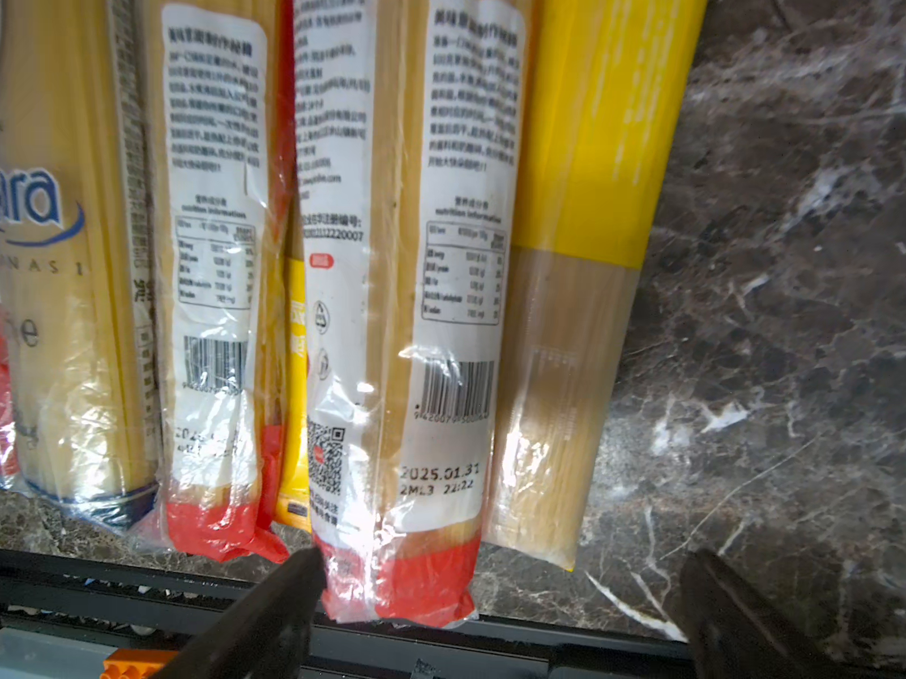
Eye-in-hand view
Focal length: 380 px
If the image were mistakenly rotated a full 360 degrees, which side of centre would the yellow-banded bag at pixel x=597, y=147 land on, left or right?
a. right
b. left
=> a.
Relative to the yellow-banded bag at pixel x=597, y=147, is the camera's pointing error a leftward one?
a. no
b. yes
=> b.
